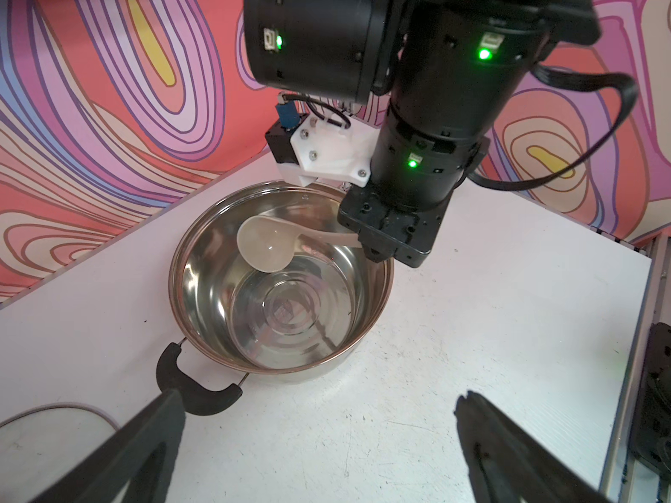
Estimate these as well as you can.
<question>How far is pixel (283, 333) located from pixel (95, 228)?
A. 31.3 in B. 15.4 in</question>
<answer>B. 15.4 in</answer>
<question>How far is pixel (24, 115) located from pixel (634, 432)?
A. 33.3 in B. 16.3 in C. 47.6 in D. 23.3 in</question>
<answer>A. 33.3 in</answer>
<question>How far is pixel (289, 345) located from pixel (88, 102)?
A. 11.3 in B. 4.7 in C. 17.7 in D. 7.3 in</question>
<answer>C. 17.7 in</answer>
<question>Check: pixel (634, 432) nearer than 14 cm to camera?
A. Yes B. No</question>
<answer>B. No</answer>
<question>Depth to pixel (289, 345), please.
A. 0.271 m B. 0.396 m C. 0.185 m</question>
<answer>B. 0.396 m</answer>
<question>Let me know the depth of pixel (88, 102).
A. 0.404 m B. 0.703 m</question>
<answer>A. 0.404 m</answer>
